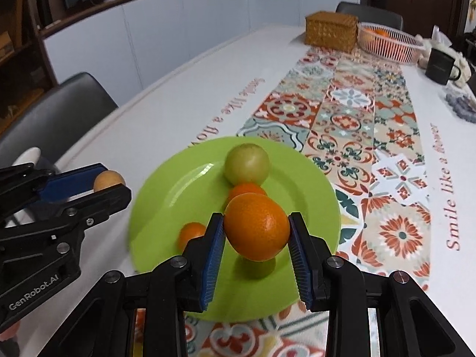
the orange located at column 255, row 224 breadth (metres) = 0.03
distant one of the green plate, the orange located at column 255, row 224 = green plate
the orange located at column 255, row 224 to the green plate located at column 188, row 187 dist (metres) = 0.18
